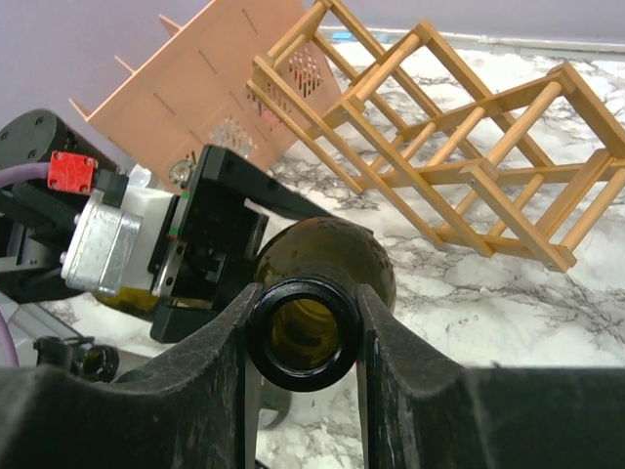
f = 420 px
1. Along the camera's optical axis, how much farther is point (518, 60) than point (52, 160) in millimetres? A rough figure will do. Reply in plain English.
Around 428 mm, I think.
2. Point (446, 116) — depth in millimetres? A rough figure will do. Reply in plain English.
I'd say 512 mm.
3. Report the point-to-point distance between point (52, 160) and point (465, 72). Report lengths in millimetres. A rough figure will do. Reply in plain English.
approx 386 mm
4. How far away does point (282, 293) sit from the point where this was shot in millimetres? A rough figure will do. Reply in plain English.
About 118 mm.
5. Tell me how far into the scene point (32, 136) sits, measured from the camera. Report lengths in millimetres. A rough figure will do. Reply in plain English.
I'd say 258 mm.
6. Point (288, 319) nearer to the lens than point (465, 72)? (yes/no)
Yes
7. How much distance lies between point (446, 116) and point (288, 319), point to point in millimetres? A rough figure will do. Reply in plain English.
approx 454 mm
8. Could you tell me how far apart point (518, 60) and point (32, 136) really are in millimetres? A rough figure will do. Reply in plain English.
Just about 673 mm.
